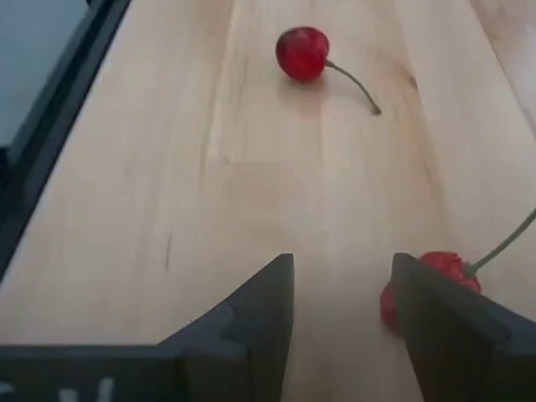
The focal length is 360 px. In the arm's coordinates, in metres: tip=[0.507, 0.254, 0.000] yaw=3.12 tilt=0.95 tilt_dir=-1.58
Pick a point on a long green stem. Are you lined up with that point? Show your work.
Long green stem: at (506, 241)
Spot straight below the gripper: (347, 277)
Gap right in the image ≈ 0.056 m
Gap up in the image ≈ 0.013 m
Image right, in the arm's axes = (cos(yaw), sin(yaw)) = (cos(3.12), sin(3.12)) = (-1.000, 0.022)
Image up, in the arm's axes = (-sin(yaw), cos(yaw)) = (-0.022, -1.000)
Move = gap right · image right + gap up · image up = 0.056 · (-1.000, 0.022) + 0.013 · (-0.022, -1.000) = (-0.056, -0.012) m
Target = tip + move = (0.507, 0.254) + (-0.056, -0.012) = (0.451, 0.242) m
Length of the move = √((-0.056)² + (-0.012)²) = 0.057 m
Lined up (within 0.02 m)? 0.057 ≥ 0.02, so no
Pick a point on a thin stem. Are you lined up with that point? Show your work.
Thin stem: at (353, 79)
Spot straight below the gripper: (347, 277)
Gap right in the image ≈ 0.007 m
Gap up in the image ≈ 0.095 m
Image right, in the arm's axes = (cos(yaw), sin(yaw)) = (cos(3.12), sin(3.12)) = (-1.000, 0.022)
Image up, in the arm's axes = (-sin(yaw), cos(yaw)) = (-0.022, -1.000)
Move = gap right · image right + gap up · image up = 0.007 · (-1.000, 0.022) + 0.095 · (-0.022, -1.000) = (-0.009, -0.095) m
Target = tip + move = (0.507, 0.254) + (-0.009, -0.095) = (0.498, 0.159) m
Length of the move = √((-0.009)² + (-0.095)²) = 0.095 m
Lined up (within 0.02 m)? 0.095 ≥ 0.02, so no
